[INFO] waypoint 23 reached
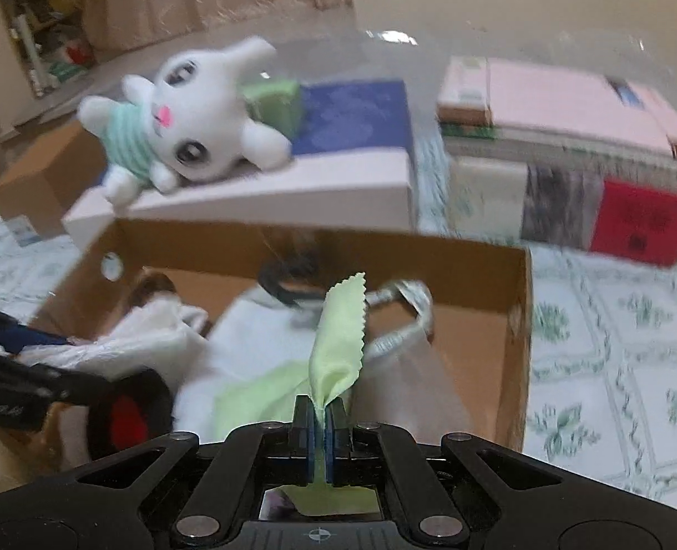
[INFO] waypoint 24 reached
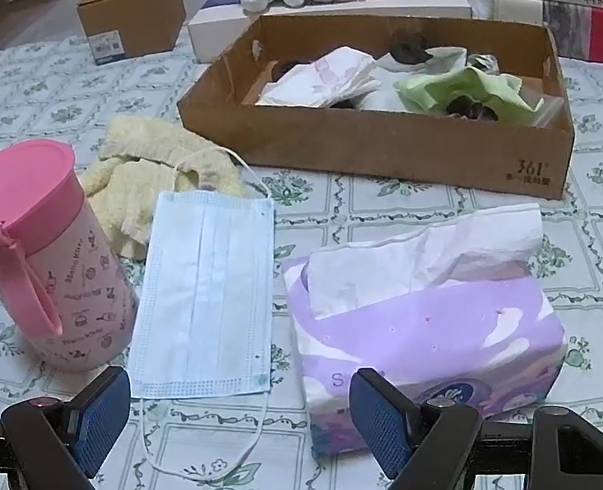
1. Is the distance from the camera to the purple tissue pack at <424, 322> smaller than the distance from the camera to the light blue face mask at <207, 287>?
yes
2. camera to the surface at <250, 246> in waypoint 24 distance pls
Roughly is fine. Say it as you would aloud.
forty centimetres
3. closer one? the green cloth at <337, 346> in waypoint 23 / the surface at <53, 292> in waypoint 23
the green cloth at <337, 346> in waypoint 23
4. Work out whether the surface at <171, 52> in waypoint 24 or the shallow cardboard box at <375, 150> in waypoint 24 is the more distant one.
the surface at <171, 52> in waypoint 24
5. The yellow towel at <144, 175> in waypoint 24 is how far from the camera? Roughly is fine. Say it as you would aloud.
forty-three centimetres
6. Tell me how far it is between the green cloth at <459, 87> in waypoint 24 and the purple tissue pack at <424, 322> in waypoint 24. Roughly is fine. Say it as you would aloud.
twenty-six centimetres
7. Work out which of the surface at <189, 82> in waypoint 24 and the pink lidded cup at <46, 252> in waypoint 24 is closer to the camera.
the pink lidded cup at <46, 252> in waypoint 24
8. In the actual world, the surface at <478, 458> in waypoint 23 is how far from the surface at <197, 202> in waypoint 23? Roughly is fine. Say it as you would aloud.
thirty-two centimetres
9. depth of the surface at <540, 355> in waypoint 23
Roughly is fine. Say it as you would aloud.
twenty-five centimetres
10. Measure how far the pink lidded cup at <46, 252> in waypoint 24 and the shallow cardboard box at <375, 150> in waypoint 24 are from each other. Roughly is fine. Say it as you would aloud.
twenty-six centimetres
